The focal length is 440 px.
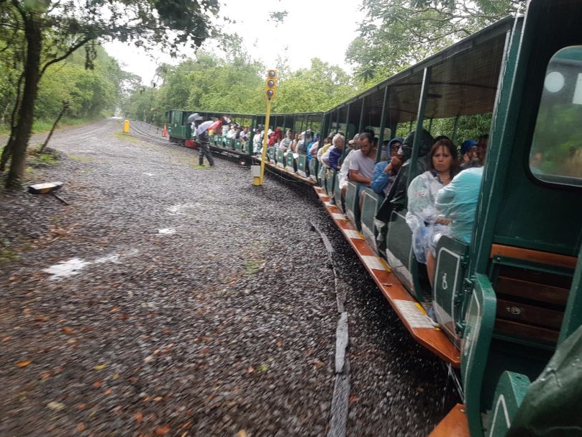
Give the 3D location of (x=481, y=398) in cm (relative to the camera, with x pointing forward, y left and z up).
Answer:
(233, -101, -95)

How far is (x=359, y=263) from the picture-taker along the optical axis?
6123 millimetres

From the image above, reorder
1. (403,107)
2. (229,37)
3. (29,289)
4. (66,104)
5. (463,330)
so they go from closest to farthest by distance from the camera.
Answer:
(463,330) < (29,289) < (403,107) < (229,37) < (66,104)

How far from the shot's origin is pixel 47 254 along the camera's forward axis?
5.31 meters

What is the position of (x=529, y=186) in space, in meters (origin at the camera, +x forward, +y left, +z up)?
(2.29, -1.24, 0.17)

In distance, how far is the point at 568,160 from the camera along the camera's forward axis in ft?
7.59

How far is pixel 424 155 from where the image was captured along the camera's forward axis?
4.35 metres

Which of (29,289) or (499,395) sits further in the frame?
(29,289)

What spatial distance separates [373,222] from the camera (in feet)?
16.3

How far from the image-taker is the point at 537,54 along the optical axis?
226 centimetres

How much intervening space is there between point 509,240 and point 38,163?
12416 mm

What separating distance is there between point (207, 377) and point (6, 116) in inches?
1035

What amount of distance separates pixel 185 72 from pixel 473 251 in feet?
189

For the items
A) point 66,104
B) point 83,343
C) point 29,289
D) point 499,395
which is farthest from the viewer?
point 66,104

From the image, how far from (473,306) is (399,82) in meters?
3.09

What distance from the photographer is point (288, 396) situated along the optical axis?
2.81 metres

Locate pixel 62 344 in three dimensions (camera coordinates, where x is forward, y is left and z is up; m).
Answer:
(3.26, 1.68, -0.93)

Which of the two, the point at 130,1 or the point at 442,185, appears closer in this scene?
the point at 442,185

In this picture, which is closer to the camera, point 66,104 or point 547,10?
point 547,10

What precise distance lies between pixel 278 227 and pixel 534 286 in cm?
590

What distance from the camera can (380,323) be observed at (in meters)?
4.08

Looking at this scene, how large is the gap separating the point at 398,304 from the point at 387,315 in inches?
33.7

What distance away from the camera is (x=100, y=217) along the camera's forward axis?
738cm
